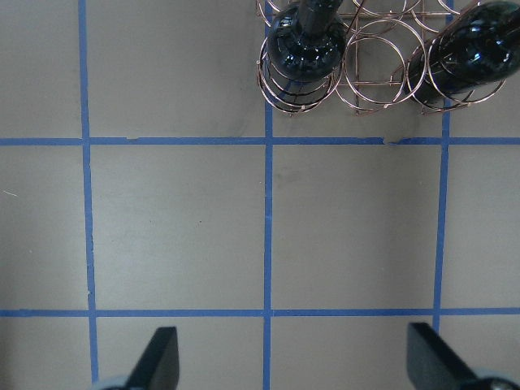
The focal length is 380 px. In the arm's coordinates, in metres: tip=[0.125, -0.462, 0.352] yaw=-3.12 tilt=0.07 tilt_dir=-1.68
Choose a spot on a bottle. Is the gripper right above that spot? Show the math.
Bottle: at (475, 53)
Spot straight below the gripper: (269, 227)
Gap right in the image ≈ 0.183 m
Gap up in the image ≈ 0.173 m
Image right, in the arm's axes = (cos(yaw), sin(yaw)) = (cos(-3.12), sin(-3.12)) = (-1.000, -0.022)
Image up, in the arm's axes = (-sin(yaw), cos(yaw)) = (0.022, -1.000)
Move = gap right · image right + gap up · image up = 0.183 · (-1.000, -0.022) + 0.173 · (0.022, -1.000) = (-0.179, -0.177) m
Target = tip + move = (0.125, -0.462) + (-0.179, -0.177) = (-0.054, -0.639) m
Length of the move = √((-0.179)² + (-0.177)²) = 0.252 m
Lined up (within 0.02 m)? 0.252 ≥ 0.02, so no
